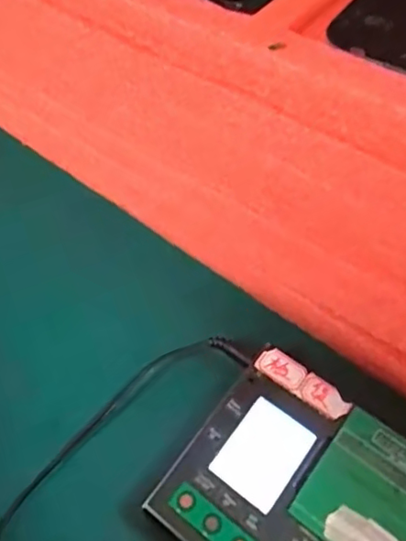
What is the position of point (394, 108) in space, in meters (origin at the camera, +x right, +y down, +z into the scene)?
(0.060, -0.051, 0.183)

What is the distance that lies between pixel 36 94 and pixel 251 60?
0.631 feet

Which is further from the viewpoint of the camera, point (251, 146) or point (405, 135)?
point (251, 146)

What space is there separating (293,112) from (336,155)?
0.02m

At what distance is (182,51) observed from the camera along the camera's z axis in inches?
8.83

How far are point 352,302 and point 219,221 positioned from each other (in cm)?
8.2

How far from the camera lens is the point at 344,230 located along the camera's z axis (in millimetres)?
252

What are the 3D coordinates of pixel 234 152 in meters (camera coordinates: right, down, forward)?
(0.014, -0.053, 0.258)

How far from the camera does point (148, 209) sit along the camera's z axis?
0.36m

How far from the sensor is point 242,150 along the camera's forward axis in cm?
25.3

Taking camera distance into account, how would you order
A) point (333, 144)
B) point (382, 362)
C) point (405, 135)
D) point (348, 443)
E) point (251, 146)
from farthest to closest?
point (382, 362) → point (348, 443) → point (251, 146) → point (333, 144) → point (405, 135)

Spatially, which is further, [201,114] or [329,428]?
[329,428]

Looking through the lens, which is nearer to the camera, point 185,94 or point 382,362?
point 185,94

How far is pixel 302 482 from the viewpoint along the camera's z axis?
26.6 centimetres

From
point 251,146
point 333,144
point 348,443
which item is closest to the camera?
point 333,144

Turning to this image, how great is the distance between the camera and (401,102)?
18.2cm

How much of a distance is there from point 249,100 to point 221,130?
31 millimetres

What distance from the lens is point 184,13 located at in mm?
215

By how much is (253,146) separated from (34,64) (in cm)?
15.5

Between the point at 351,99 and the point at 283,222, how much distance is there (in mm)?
99

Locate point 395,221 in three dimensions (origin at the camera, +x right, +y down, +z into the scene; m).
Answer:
(0.071, -0.018, 0.221)

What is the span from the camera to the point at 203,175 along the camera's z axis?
29.8 cm

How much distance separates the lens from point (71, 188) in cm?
40.3
